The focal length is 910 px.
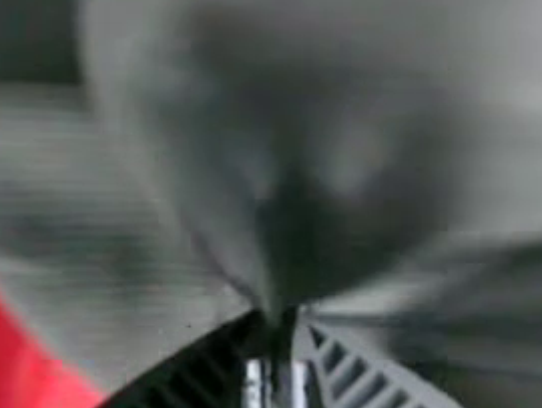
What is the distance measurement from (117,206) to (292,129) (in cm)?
2.8

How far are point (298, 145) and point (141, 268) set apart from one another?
0.097ft

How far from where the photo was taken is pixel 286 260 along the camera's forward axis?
13.1cm

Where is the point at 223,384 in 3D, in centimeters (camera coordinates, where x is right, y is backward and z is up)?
(-0.6, -11.2, -2.2)

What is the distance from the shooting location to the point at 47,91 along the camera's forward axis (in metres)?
0.13

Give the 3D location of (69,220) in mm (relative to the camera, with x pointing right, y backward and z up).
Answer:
(-29, -134, -2)

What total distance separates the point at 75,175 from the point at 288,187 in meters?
0.03

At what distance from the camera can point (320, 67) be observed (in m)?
0.13

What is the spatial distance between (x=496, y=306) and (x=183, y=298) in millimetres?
45

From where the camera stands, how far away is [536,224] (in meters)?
0.12

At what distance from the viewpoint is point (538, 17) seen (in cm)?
12.0

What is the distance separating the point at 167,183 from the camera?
0.13 metres

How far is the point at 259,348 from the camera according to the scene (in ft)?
0.40

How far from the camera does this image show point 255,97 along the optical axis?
0.13 m

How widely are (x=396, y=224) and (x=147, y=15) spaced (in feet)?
0.15

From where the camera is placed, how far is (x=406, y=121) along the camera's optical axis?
0.12 meters

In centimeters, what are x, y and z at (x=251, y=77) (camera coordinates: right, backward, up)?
(-0.3, -12.7, 1.8)

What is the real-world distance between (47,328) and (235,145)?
0.04 meters
